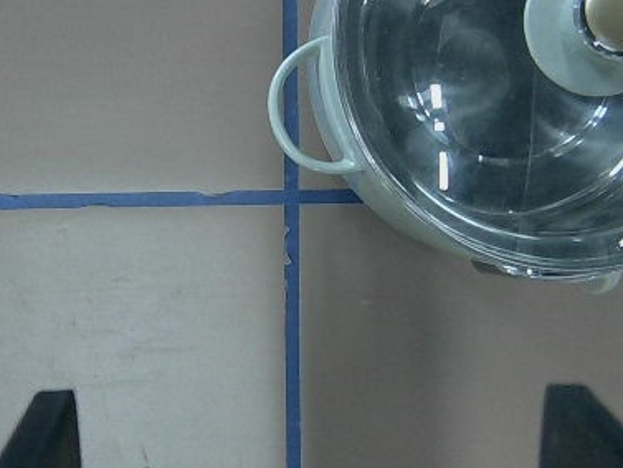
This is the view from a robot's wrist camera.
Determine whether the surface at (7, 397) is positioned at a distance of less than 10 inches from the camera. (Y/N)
N
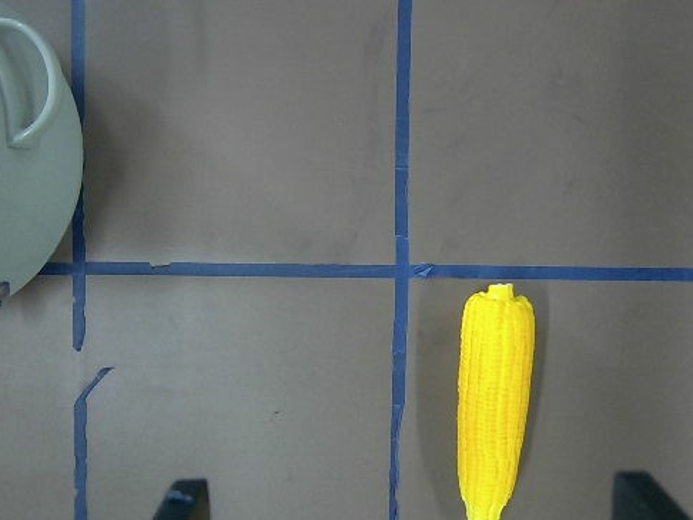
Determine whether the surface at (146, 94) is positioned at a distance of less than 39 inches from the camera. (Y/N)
Y
